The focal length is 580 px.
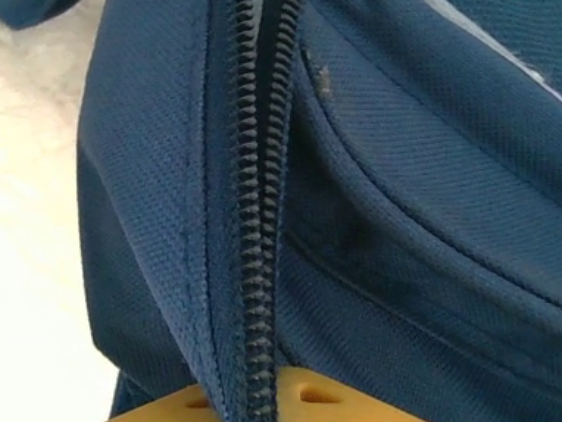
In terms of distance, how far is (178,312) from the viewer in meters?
0.071

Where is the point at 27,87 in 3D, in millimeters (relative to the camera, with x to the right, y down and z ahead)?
(-115, -56, 254)

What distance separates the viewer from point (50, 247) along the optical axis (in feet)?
0.794

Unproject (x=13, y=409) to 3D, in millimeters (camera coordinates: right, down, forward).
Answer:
(-107, 79, 228)

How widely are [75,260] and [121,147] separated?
0.176m

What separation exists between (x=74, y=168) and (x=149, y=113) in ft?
0.604

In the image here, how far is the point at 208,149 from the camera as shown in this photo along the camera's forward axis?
7.5 cm

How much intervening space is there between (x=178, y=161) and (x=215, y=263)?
1.5 centimetres

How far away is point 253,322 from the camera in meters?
0.065

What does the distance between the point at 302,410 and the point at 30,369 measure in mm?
190

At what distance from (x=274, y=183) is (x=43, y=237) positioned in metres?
0.199

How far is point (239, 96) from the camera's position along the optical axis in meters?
0.073

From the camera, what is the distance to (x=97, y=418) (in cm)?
23.2

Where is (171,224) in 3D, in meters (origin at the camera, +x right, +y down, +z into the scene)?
(-0.014, 0.002, 0.075)

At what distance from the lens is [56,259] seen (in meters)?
0.242

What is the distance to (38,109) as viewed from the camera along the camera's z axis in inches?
9.96

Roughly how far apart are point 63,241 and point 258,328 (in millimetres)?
200

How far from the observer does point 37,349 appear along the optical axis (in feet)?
0.767
